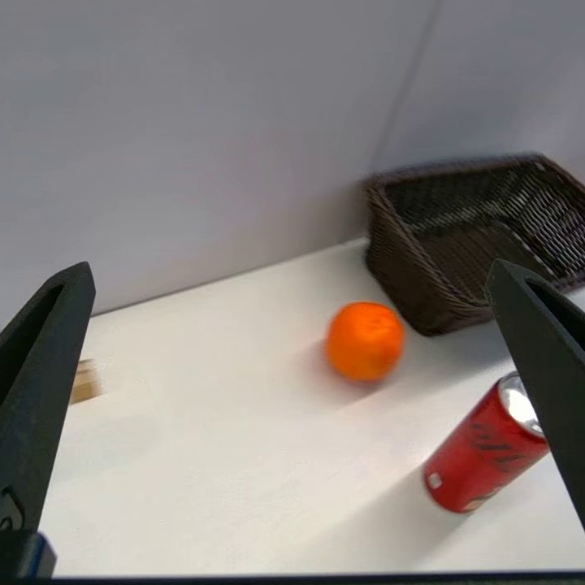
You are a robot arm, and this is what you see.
Operator: Which one is more in the foreground, the basket or the orange?
Robot: the orange
Operator: The orange — how wide is it in reality? Report lengths in inches.
Robot: 3 inches
